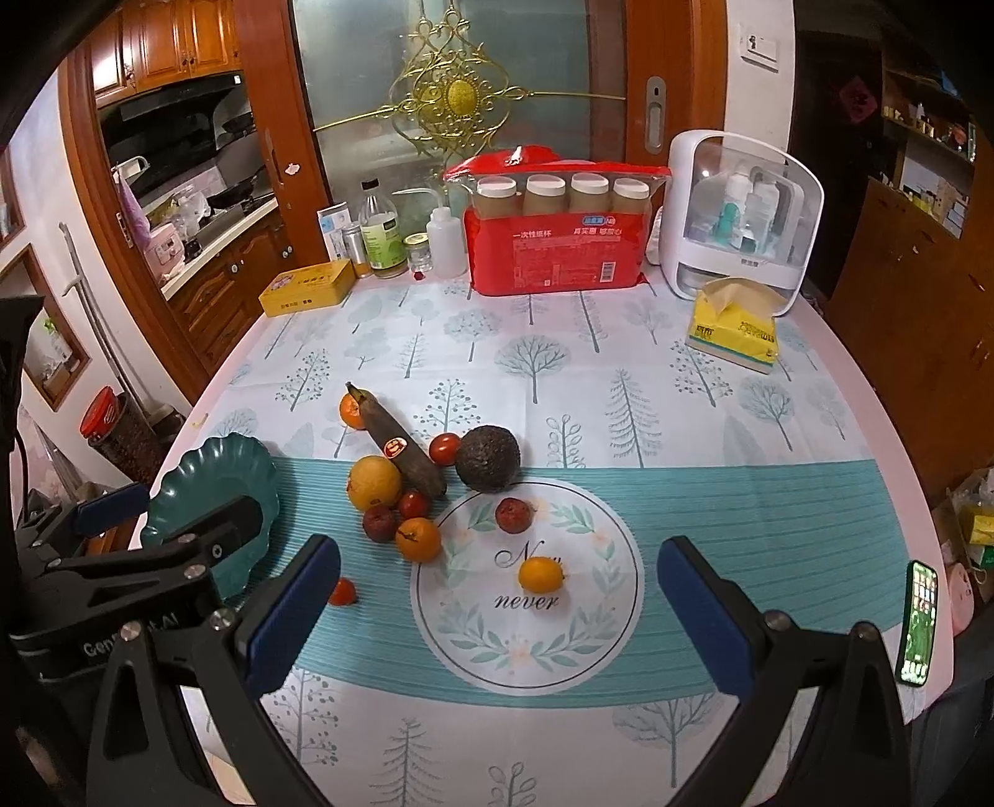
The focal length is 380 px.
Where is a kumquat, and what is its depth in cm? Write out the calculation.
Location: (542, 573)
Edges: (518, 575), (565, 575)
Size in the image = 565 − 518 = 47 px
Actual size ≈ 3.8 cm
Depth = focal length × actual size ÷ size in the image = 380 × 3.8 ÷ 47 = 30.7 cm
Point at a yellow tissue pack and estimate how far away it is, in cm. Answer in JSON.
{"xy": [735, 326], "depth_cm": 42.9}
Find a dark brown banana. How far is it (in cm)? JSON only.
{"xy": [404, 449], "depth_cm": 36.5}
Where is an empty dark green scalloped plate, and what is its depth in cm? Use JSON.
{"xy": [214, 490], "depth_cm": 37.2}
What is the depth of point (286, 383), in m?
0.496
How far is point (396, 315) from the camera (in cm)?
57.9
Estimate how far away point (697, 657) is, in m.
0.244
